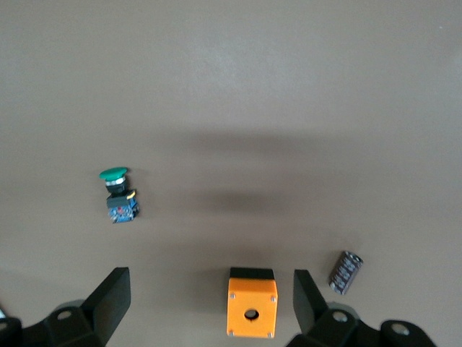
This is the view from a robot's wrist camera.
Along the tool axis, the small dark cylinder sits beyond the tool tip by 25.6 cm.
To center on the small dark cylinder, the arm must translate right.
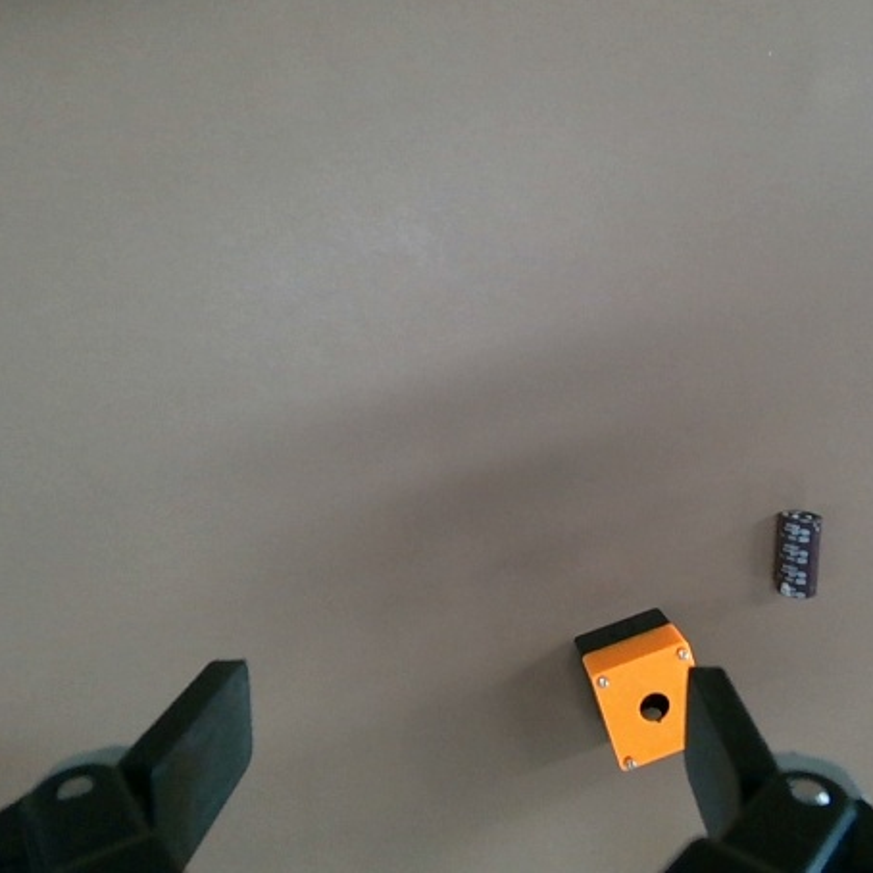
Along the tool axis, the cube located at [637, 689] sits beyond the tool tip by 33.3 cm.
To center on the cube located at [637, 689], the arm must translate right.
